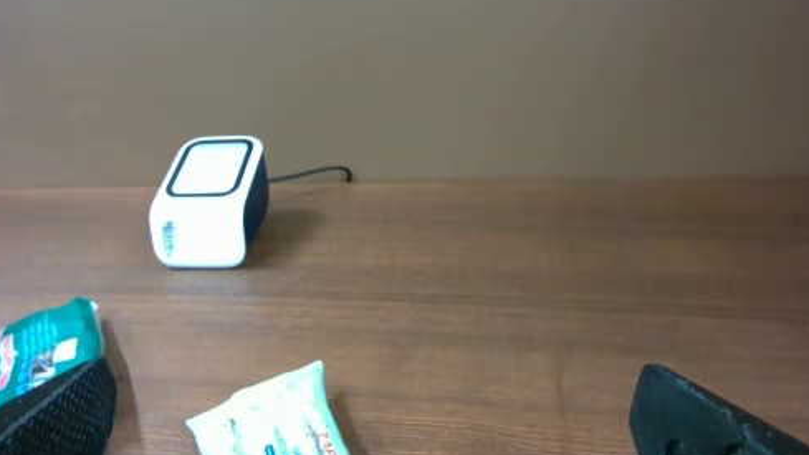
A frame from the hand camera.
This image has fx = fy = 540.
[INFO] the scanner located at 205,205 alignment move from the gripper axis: left: 15.2 cm; down: 13.9 cm
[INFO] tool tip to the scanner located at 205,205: 41.3 cm
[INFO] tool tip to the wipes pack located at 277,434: 21.1 cm
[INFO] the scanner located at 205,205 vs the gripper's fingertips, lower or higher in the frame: higher
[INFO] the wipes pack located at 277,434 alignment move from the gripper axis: left: 5.1 cm; down: 15.9 cm
